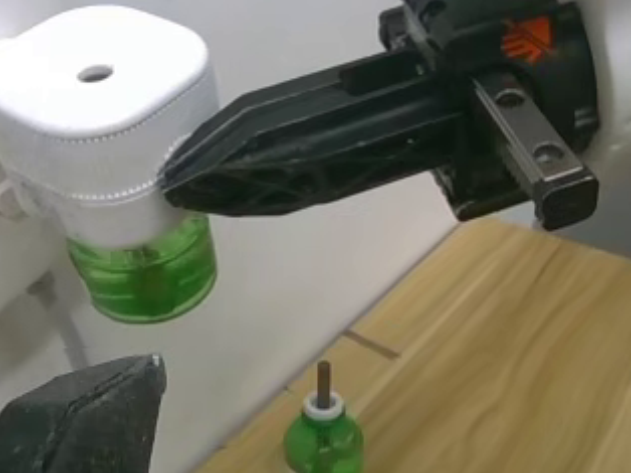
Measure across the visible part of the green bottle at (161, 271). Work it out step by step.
True span ≈ 3.8 cm
Edge pixels: (86, 287), (216, 261)
Apparent span = √((216 − 86)² + (287 − 261)²) = 133 px
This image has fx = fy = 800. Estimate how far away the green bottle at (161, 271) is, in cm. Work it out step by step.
Distance from the camera = focal length × true span / apparent span = 800 × 3.8 / 133 = 22.9 cm
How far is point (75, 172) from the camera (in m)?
0.192
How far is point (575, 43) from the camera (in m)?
0.190
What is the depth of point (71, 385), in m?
0.087
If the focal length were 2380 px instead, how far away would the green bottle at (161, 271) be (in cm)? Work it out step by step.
Distance from the camera = focal length × true span / apparent span = 2380 × 3.8 / 133 = 68.0 cm
